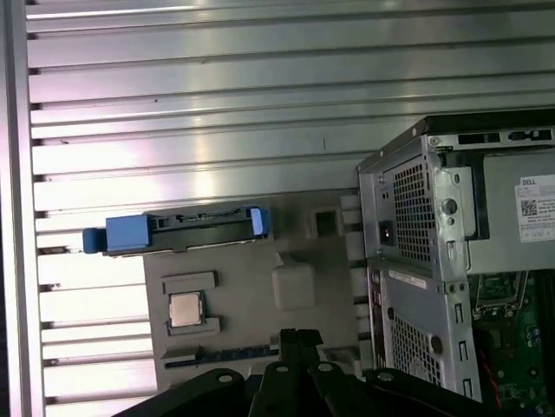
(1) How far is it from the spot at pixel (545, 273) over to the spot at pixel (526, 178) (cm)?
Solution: 20
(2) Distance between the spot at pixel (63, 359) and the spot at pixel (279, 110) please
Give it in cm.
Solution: 36
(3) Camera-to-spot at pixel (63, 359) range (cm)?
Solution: 37
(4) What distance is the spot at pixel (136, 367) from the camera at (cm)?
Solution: 37
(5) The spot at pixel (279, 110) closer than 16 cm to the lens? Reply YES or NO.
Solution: NO
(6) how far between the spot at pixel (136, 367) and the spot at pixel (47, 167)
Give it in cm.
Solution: 24
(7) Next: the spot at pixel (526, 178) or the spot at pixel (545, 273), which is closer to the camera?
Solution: spot at pixel (526, 178)
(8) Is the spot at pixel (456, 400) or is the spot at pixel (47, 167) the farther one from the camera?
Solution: spot at pixel (47, 167)
